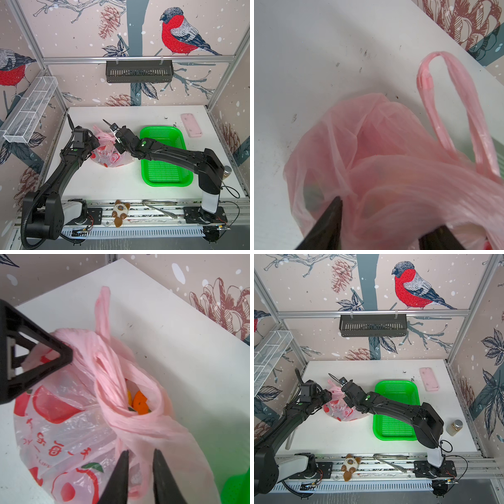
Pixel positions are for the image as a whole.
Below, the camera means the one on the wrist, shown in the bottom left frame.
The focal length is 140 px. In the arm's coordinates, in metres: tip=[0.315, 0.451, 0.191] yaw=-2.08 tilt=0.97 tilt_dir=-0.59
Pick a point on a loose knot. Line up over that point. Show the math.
Loose knot: at (115, 392)
Going straight down, the gripper lands at: (128, 457)
Offset right in the image ~ -0.022 m
Offset up in the image ~ 0.051 m
Image right, in the arm's axes = (cos(yaw), sin(yaw)) = (cos(-2.08), sin(-2.08)) = (-0.487, -0.873)
Image up, in the arm's axes = (-sin(yaw), cos(yaw)) = (0.873, -0.487)
Move = offset right * image right + offset up * image up = -0.022 * (-0.487, -0.873) + 0.051 * (0.873, -0.487) = (0.055, -0.006) m
Goal = tip + move = (0.315, 0.451) + (0.055, -0.006) = (0.370, 0.445) m
Distance to move = sqrt(0.055**2 + (-0.006)**2) = 0.055 m
Lined up before moving (within 0.02 m)? 0.055 >= 0.02, so no
